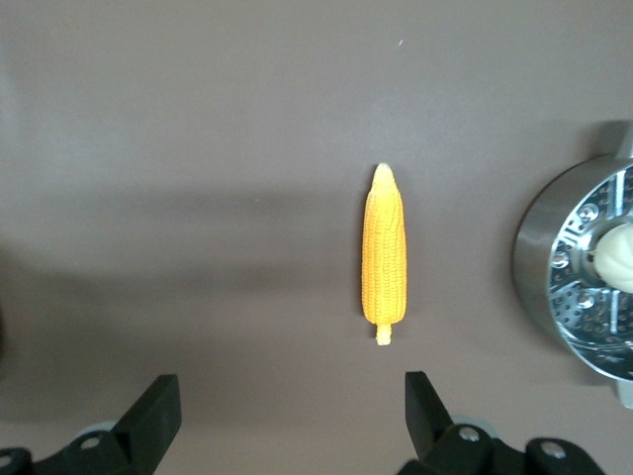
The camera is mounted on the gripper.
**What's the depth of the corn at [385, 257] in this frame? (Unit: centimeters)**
40.5 centimeters

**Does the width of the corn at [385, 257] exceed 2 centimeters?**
Yes

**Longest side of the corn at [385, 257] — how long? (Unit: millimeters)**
204 millimeters

